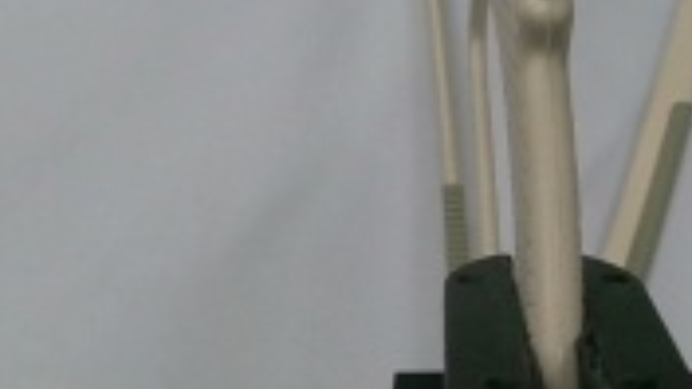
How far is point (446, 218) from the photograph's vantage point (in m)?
0.238

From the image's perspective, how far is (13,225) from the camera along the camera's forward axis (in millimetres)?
273

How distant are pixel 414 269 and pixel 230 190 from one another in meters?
0.065

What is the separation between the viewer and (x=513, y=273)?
0.109 metres

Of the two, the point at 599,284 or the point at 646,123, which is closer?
the point at 599,284

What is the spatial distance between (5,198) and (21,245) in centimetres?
2.1

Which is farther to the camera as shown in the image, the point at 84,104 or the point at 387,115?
the point at 84,104

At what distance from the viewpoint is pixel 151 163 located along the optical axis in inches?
10.88

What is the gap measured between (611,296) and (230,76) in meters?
0.215

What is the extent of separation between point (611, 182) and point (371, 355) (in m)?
0.082

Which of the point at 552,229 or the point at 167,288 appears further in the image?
the point at 167,288

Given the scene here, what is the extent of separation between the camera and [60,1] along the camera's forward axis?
13.28 inches

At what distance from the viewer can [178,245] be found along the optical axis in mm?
254

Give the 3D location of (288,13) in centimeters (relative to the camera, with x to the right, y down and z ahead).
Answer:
(-1.8, -6.1, 30.5)

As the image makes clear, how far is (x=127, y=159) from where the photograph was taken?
28.0 cm

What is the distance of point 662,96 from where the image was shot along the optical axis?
244 millimetres

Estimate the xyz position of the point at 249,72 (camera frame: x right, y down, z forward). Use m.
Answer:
(-0.030, -0.039, 0.292)
